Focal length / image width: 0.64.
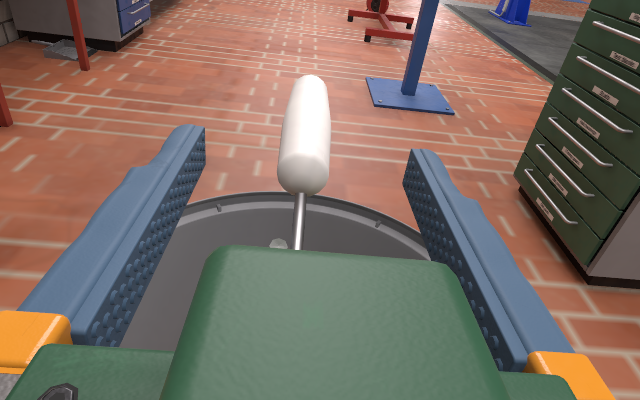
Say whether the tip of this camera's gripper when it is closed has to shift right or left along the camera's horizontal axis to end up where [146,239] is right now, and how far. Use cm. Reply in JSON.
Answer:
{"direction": "left", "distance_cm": 3.9}

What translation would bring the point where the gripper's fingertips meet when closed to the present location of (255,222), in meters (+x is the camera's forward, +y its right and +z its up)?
(0.195, -0.051, -0.037)

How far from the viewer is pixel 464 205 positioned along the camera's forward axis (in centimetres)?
13.0

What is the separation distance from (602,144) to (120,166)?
5.614 feet

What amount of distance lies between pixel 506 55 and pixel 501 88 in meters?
1.16

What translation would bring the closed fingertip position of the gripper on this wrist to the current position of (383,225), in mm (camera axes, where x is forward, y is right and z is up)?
(186, 59, -39)

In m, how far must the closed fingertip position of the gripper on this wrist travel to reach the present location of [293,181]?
0.03

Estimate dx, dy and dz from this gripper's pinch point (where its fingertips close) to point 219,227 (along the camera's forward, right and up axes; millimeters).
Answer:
(182, -80, -41)

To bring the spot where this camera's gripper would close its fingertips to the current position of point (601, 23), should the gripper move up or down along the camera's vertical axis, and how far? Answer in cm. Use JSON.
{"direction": "up", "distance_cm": 55.6}

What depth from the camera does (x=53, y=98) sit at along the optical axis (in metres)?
2.06

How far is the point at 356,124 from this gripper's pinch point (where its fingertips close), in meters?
2.12

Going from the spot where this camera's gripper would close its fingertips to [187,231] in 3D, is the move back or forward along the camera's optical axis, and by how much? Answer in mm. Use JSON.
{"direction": "forward", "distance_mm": 165}

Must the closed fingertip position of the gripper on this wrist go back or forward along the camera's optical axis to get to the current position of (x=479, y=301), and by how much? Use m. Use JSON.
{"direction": "back", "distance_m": 0.070}

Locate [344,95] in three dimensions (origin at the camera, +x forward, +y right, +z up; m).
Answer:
(2.588, 0.153, 0.652)

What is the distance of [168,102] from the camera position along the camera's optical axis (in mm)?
2187

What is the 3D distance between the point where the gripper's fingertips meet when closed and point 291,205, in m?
0.20

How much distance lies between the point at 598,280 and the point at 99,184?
1.77m

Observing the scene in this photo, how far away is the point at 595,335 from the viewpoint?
1214 millimetres

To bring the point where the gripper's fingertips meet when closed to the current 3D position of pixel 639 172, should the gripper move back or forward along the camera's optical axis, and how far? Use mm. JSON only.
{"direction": "forward", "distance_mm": 990}

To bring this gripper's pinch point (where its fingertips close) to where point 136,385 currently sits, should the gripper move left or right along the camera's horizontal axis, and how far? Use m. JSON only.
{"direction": "left", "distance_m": 0.020}
